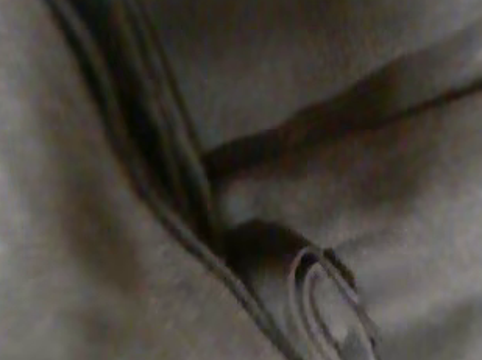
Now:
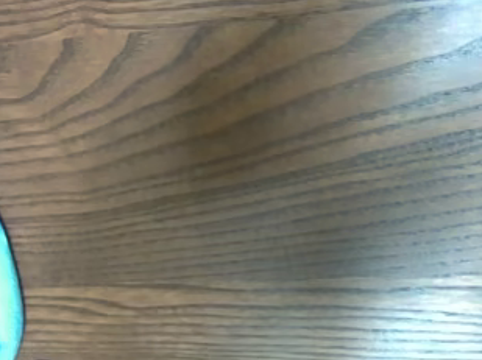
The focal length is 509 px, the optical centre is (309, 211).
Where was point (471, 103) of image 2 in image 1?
out of view
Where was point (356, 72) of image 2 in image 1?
out of view
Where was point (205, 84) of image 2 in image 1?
out of view
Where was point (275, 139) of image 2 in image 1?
out of view
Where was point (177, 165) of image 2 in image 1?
out of view
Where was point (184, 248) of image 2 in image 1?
out of view
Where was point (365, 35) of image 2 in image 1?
out of view
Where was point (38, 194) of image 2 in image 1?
out of view
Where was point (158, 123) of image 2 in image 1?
out of view
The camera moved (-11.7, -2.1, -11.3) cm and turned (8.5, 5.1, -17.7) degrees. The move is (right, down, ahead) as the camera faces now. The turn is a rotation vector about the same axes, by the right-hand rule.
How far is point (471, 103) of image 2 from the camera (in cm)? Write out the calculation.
In image 1: out of view, so can't triangulate
Depth by eye: about 20.9 cm
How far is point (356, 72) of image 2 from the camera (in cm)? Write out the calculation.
In image 1: out of view, so can't triangulate
Depth by eye: about 21.0 cm
